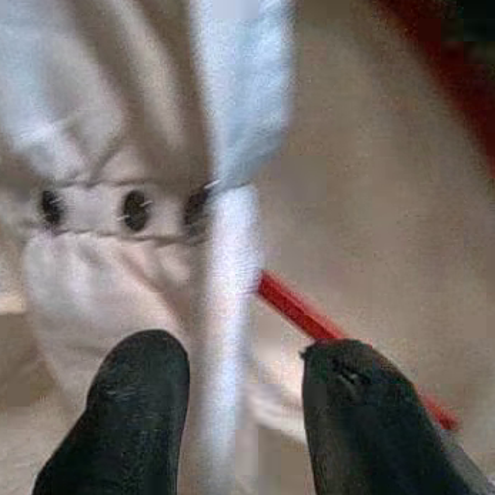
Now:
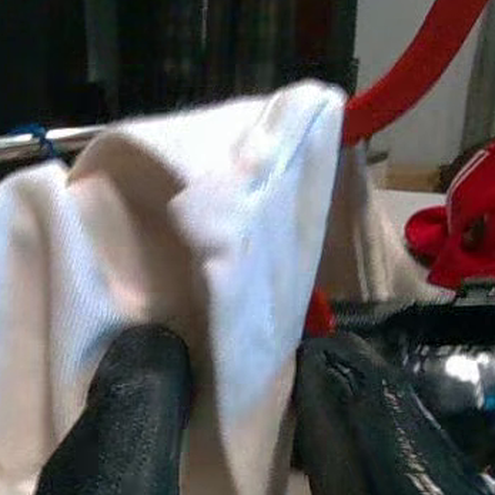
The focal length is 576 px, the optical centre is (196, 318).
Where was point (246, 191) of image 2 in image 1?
moved
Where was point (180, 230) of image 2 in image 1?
moved
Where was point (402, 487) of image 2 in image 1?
on the gripper
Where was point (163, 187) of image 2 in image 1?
moved
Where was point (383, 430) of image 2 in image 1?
on the gripper
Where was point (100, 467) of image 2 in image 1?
on the gripper
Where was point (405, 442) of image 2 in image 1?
on the gripper
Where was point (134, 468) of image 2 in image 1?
on the gripper
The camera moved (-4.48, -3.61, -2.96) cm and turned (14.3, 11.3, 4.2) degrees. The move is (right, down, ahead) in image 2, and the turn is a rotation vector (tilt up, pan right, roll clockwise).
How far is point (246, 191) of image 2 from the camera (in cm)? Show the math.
Match in image 1: it moved, so can't triangulate
Depth ≈ 8.4 cm
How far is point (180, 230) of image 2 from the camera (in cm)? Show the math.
Match in image 1: it moved, so can't triangulate
Depth ≈ 8.3 cm
